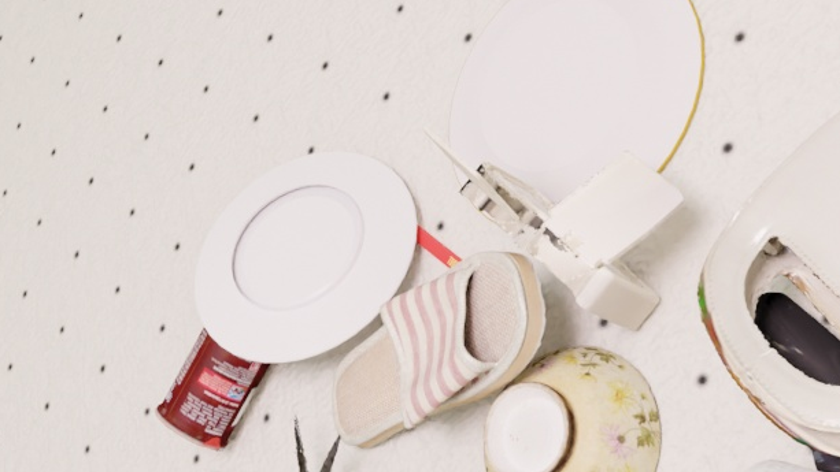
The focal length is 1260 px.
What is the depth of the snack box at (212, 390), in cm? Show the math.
Endpoints: (231, 354), (186, 436)
True size ≈ 8.3 cm
Size in pixels = √((231 - 186)² + (436 - 354)²) = 94 px
Depth = focal length × true size / size in pixels = 1260 × 8.3 / 94 = 111.3 cm
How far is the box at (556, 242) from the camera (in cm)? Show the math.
Endpoints: (430, 139), (683, 198)
True size ≈ 17.5 cm
Size in pixels = √((683 - 430)² + (198 - 139)²) = 260 px
Depth = focal length × true size / size in pixels = 1260 × 17.5 / 260 = 84.8 cm
